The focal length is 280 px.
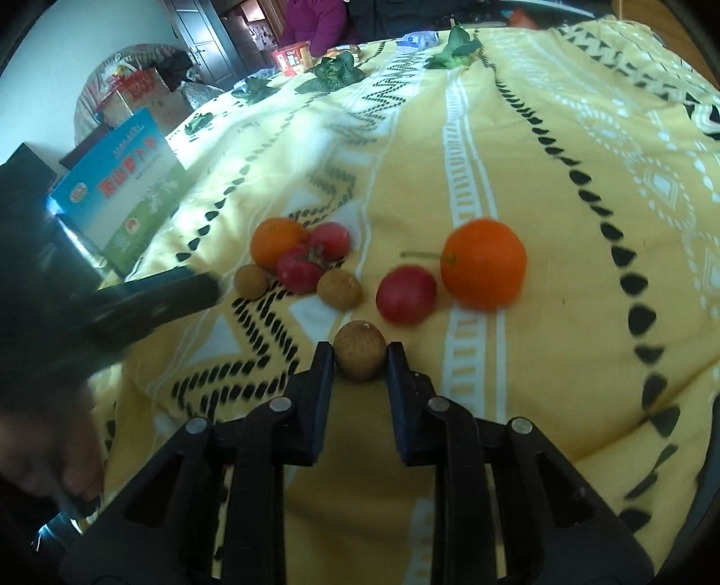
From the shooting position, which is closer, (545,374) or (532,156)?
(545,374)

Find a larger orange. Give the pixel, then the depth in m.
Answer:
(484, 263), 0.102 m

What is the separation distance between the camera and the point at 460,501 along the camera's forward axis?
0.043 meters

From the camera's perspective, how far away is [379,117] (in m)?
0.282

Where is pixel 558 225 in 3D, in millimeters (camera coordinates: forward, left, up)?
(116, -108, 33)

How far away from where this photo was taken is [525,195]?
135mm

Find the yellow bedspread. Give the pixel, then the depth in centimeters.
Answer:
[562,149], 15.8 centimeters

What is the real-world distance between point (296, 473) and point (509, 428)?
0.274 ft

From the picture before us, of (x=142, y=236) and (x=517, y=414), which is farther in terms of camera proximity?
(x=142, y=236)

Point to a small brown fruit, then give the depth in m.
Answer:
(360, 350), 0.109 m

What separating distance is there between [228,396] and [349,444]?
65 mm

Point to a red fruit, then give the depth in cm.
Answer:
(406, 295), 12.1 cm

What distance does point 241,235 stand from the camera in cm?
21.5

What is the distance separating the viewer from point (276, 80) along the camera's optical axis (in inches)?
26.67

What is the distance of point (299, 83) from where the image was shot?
0.543m

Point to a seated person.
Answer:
(314, 22)

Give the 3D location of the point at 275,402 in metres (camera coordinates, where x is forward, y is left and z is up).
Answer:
(0.078, 0.025, -0.036)

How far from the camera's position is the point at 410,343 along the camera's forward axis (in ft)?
0.395

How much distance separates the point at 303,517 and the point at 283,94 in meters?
0.710

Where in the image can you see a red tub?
(293,56)

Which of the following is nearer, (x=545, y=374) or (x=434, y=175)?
(x=545, y=374)

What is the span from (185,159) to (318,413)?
547 millimetres

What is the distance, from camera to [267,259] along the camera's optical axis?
6.59 inches
